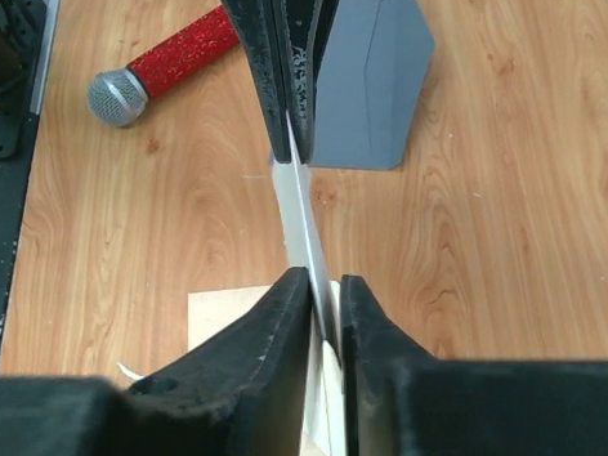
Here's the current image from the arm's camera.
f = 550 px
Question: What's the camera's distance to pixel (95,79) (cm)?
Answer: 51.0 centimeters

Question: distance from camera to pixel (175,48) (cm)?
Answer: 52.9 centimeters

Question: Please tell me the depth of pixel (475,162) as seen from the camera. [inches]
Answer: 19.6 inches

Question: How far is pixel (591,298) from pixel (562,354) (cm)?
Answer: 5.6 centimeters

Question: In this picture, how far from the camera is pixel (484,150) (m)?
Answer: 0.501 meters

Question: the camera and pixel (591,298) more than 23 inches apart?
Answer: no

